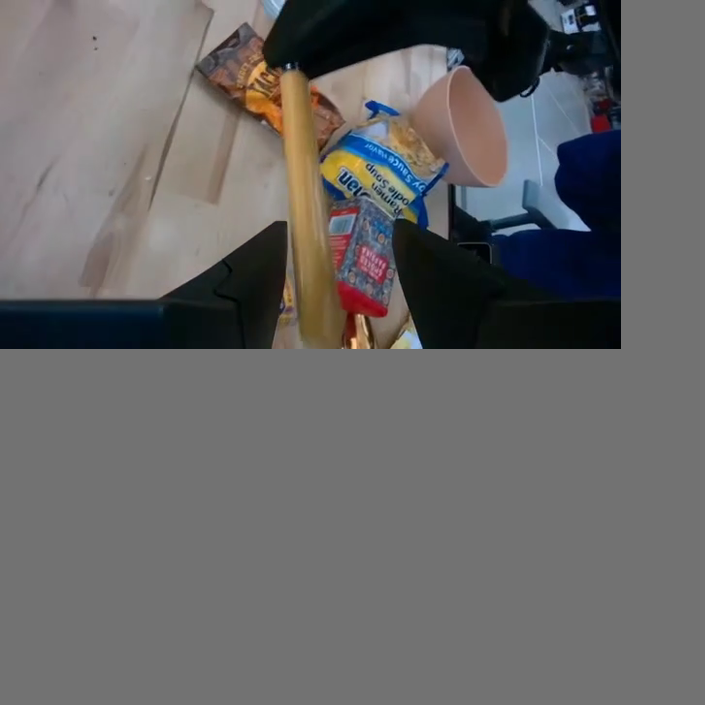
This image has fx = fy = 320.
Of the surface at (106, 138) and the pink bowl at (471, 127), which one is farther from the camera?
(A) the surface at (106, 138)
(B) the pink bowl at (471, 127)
B
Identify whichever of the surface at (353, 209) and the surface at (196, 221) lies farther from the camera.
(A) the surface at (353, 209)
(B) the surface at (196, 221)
A
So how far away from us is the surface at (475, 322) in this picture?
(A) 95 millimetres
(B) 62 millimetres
B
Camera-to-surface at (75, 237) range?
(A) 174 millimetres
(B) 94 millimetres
A
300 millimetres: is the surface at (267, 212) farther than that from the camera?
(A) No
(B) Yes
A
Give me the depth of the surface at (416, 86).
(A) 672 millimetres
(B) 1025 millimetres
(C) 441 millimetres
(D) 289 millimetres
C
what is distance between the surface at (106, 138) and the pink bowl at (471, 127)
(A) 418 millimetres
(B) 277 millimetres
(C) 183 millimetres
A
